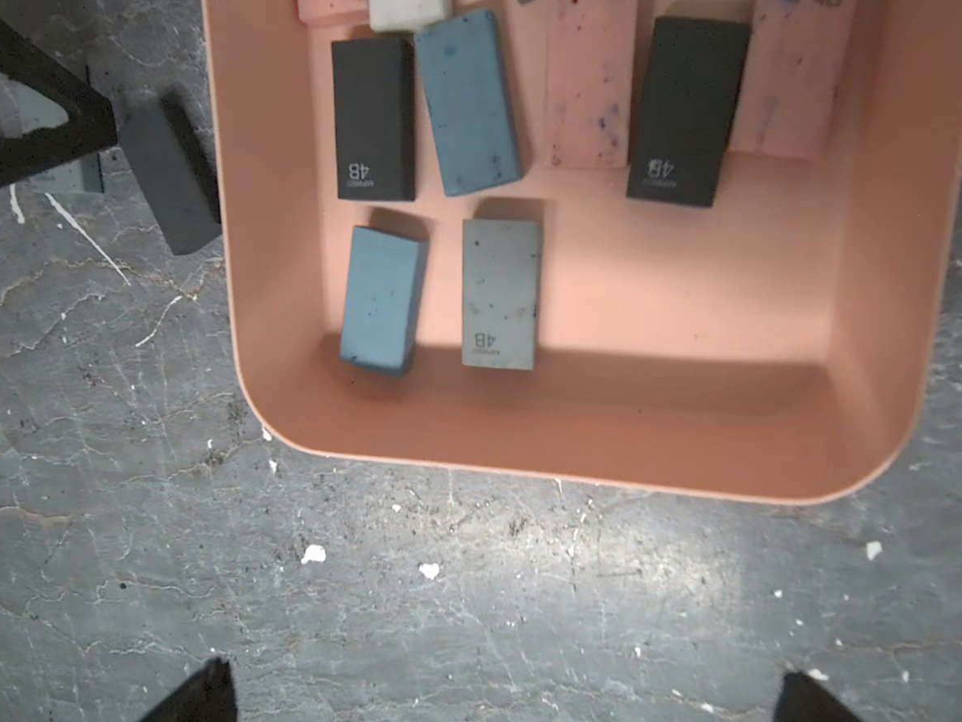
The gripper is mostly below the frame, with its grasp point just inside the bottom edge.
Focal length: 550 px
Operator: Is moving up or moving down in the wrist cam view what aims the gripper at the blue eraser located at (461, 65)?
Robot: up
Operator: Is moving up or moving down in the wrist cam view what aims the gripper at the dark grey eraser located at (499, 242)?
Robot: up
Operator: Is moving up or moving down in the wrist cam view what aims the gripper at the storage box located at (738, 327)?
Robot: up
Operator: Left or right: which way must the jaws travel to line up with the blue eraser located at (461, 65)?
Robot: left
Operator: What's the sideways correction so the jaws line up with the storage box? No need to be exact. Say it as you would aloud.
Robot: seven centimetres to the right
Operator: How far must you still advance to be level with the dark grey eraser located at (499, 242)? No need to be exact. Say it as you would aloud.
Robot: eleven centimetres
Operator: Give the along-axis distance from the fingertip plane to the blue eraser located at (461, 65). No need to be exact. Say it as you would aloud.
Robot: thirteen centimetres
